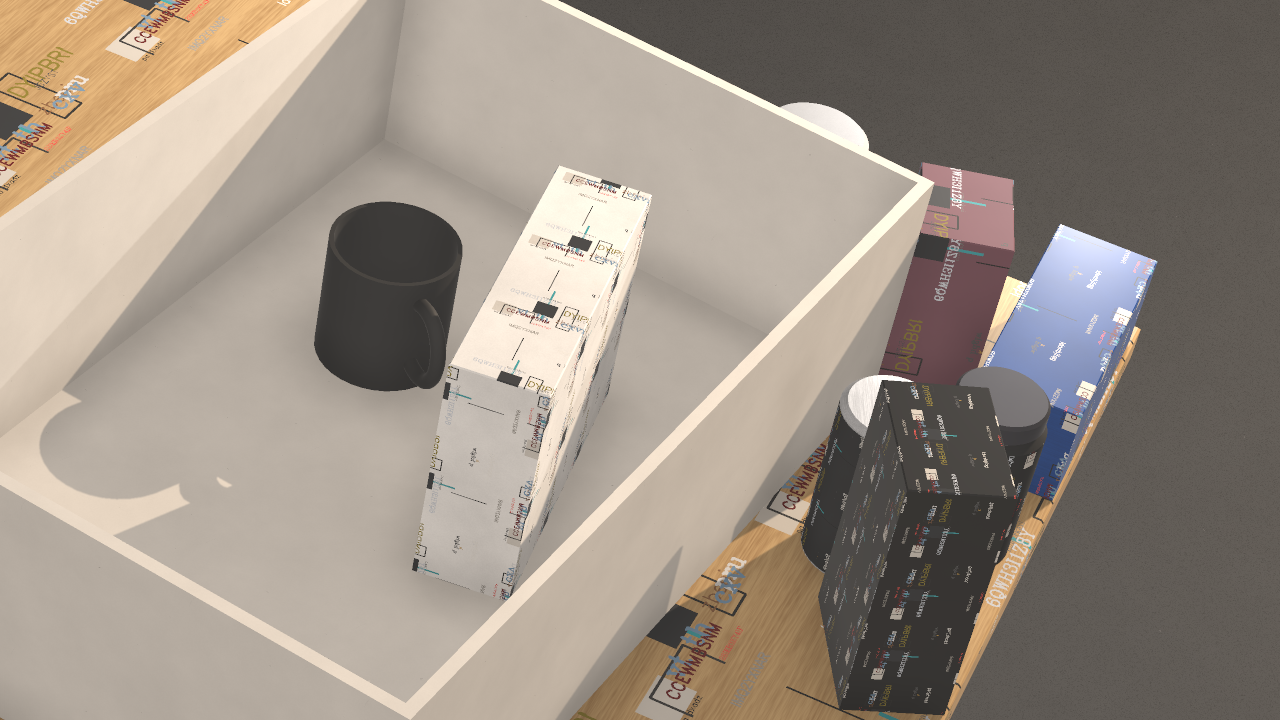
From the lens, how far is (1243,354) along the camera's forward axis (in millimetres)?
3513

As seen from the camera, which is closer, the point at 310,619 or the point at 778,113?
the point at 310,619

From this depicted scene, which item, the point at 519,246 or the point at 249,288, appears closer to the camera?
the point at 519,246

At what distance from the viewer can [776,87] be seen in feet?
12.317

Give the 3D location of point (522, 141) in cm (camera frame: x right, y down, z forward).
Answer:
(-8.0, -14.9, 214.3)

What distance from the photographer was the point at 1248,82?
155.35 inches

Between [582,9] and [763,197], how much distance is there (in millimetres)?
1784

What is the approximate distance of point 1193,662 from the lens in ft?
10.215

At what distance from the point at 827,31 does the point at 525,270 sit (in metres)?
2.061

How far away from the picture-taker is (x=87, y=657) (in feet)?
5.493

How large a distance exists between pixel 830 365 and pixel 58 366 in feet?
1.567

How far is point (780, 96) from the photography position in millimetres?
3741

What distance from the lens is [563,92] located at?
2103mm

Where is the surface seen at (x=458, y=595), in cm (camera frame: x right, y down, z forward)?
(-10.8, 14.0, 187.5)

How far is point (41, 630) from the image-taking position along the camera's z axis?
168.3 cm

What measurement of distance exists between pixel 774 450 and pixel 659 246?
0.234 meters

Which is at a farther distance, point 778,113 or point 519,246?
point 778,113
